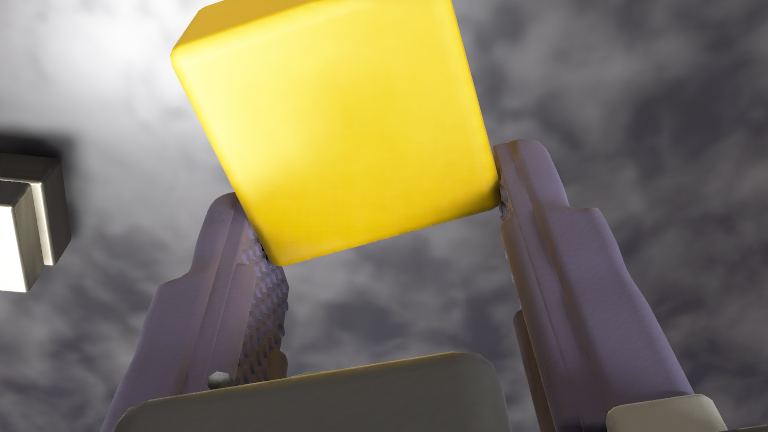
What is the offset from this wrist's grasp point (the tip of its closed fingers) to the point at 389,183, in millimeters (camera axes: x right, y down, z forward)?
(1, -7, -22)

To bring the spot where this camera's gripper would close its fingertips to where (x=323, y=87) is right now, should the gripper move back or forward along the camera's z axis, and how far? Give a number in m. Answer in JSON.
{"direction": "back", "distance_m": 0.032}

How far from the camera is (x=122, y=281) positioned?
15.52 inches

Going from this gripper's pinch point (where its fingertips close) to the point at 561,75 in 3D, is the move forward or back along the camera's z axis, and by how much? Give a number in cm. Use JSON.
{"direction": "forward", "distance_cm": 17.5}

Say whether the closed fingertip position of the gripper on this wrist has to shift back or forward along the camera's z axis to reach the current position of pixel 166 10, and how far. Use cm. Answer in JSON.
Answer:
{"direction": "forward", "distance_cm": 15.6}

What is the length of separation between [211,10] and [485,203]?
0.213 feet

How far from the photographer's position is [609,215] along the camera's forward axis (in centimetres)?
37.6

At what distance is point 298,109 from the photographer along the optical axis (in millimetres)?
128

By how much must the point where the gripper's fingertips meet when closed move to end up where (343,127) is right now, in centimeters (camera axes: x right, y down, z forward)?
(-0.8, -1.7, -2.8)

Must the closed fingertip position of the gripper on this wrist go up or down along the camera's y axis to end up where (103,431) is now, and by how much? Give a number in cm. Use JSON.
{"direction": "down", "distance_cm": 3.0}

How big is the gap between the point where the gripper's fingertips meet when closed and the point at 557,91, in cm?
20.6

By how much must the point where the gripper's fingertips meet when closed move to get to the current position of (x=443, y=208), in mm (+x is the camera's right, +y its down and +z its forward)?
(12, -2, -18)

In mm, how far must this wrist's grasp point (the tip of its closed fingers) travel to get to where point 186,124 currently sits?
213

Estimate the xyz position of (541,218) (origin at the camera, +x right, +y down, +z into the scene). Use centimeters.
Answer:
(2.7, 0.0, 12.1)

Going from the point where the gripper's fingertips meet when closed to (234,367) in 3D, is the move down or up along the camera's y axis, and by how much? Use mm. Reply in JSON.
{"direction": "down", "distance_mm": 23}

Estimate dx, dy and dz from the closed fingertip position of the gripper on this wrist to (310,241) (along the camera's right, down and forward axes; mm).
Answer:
(-15, 4, -15)

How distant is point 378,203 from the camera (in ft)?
0.46

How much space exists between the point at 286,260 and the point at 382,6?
5.6 cm

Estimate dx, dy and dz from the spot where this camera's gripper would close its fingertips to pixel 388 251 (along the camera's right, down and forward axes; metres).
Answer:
(0.002, 0.018, 0.228)

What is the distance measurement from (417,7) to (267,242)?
0.182ft
